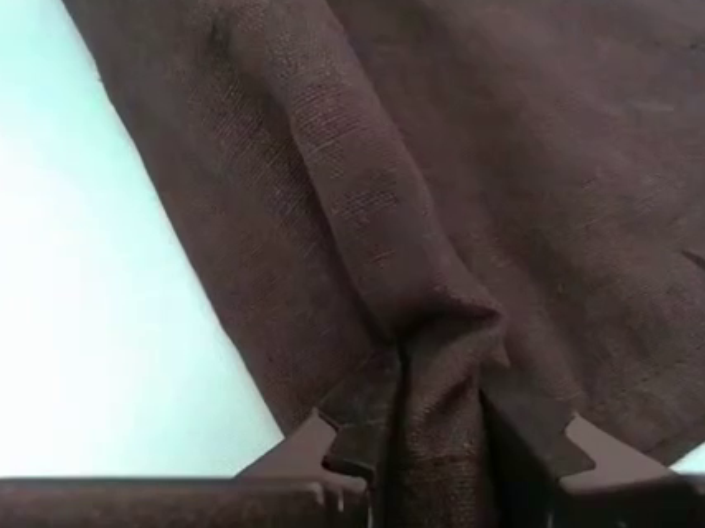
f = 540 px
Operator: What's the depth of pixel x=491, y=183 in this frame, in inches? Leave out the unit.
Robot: 5.9
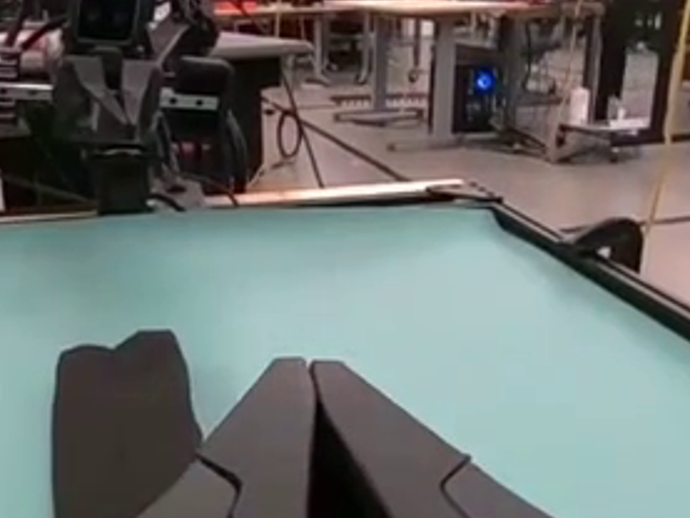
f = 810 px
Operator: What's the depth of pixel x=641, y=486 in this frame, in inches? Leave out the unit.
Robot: 16.6
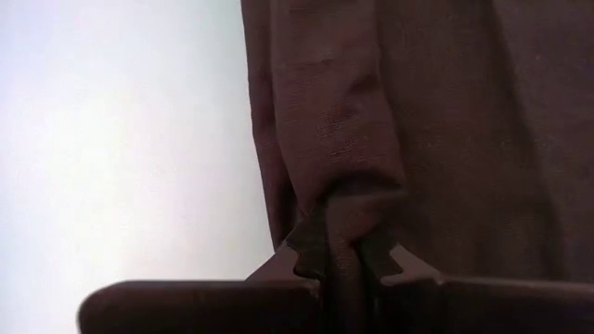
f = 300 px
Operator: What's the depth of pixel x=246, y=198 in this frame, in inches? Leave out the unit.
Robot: 5.9
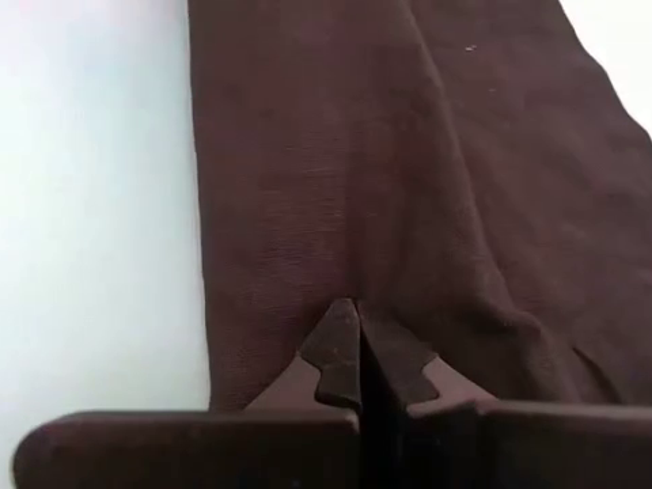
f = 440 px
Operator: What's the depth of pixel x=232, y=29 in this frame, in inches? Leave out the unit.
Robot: 6.1
